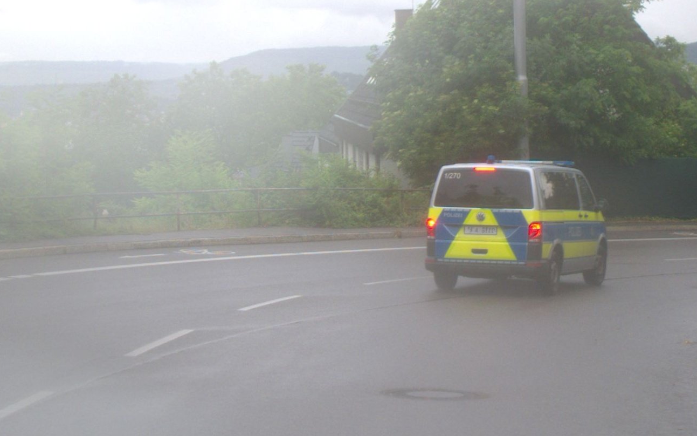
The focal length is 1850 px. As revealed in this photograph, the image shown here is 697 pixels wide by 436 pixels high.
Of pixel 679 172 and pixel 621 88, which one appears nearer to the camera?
pixel 621 88

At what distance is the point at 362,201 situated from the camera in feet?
141

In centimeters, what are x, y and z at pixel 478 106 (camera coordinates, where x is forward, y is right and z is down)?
(4707, 330, -280)

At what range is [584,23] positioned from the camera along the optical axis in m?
49.2

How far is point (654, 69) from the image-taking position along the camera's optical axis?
164 ft

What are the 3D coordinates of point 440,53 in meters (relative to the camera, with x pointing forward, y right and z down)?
(49.62, 2.44, -4.37)

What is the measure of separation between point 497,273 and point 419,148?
817 inches

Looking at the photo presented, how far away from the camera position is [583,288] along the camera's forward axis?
1235 inches

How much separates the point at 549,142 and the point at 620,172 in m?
3.48

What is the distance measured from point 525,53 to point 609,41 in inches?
143

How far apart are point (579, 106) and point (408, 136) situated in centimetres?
447

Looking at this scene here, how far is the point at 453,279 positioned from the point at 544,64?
69.5ft

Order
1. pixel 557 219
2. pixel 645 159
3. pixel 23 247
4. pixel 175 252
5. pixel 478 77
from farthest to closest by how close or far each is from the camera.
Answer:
pixel 645 159 > pixel 478 77 > pixel 175 252 > pixel 23 247 > pixel 557 219

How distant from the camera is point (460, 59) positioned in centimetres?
4912

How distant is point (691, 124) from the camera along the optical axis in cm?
5513

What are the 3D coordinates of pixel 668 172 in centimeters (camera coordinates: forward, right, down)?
(5206, 894, -125)

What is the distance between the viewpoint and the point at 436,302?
2683 cm

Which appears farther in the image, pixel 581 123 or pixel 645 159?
pixel 645 159

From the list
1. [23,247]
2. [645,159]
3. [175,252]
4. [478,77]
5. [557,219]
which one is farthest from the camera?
[645,159]

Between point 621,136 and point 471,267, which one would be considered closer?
point 471,267

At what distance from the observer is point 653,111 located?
49858 mm

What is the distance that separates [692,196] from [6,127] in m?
25.1

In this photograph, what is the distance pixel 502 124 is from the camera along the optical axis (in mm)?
46279
